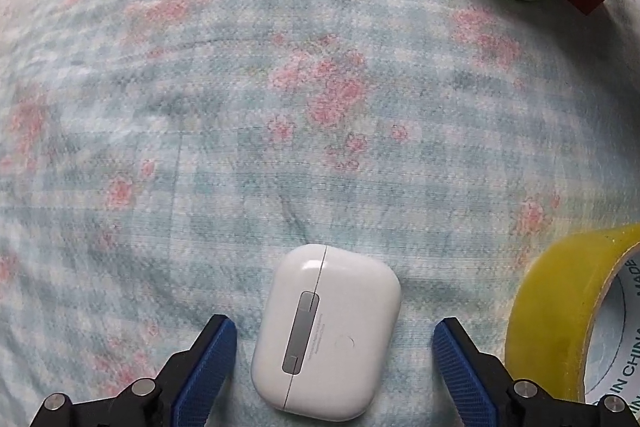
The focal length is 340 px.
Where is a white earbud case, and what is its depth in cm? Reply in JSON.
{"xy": [326, 333], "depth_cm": 9.9}
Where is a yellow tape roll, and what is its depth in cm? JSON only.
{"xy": [599, 323], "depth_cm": 12.1}
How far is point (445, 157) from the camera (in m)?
0.123
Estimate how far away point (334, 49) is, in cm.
12.5
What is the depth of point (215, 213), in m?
0.118
